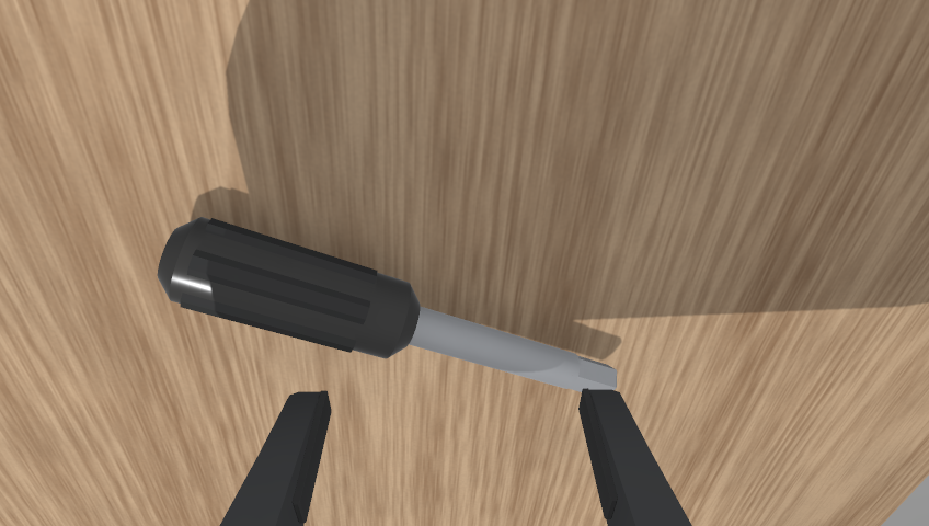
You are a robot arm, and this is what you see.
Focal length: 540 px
fingertip plane to the spot at 605,328 (centimetres):
2.3
depth reading for the screwdriver at pixel 343,305 (centimetres):
9.3
fingertip distance (the spot at 41,298) (centimetres):
8.5
lateral correction for the screwdriver at pixel 343,305:
left
the spot at 795,57 left or right of hand:
right
axial distance tip to the spot at 795,57 (centimetres):
2.4
left/right shift for the spot at 605,328 (centimetres; positive means right):
+3.4
